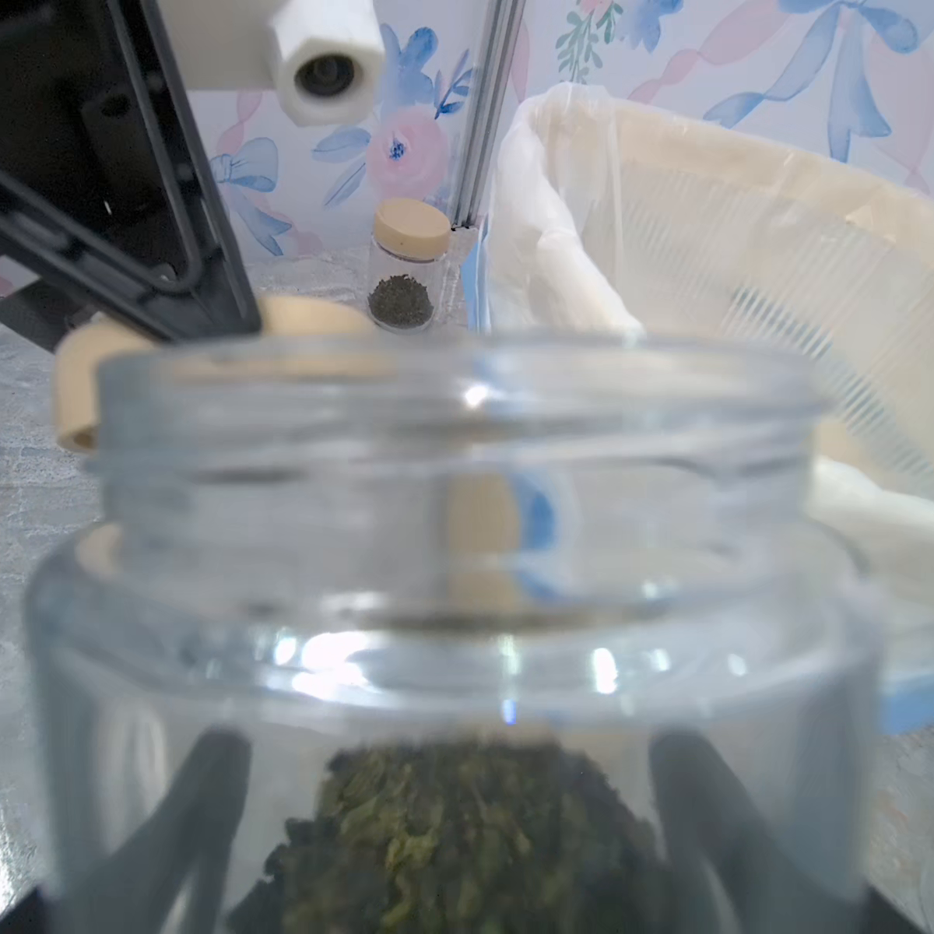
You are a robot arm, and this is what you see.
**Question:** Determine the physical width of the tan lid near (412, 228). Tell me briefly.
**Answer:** About 7.9 cm, judging by the image.

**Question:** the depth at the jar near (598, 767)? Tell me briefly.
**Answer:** Around 28.1 cm.

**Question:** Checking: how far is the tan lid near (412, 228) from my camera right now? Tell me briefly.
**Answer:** Roughly 54.2 cm.

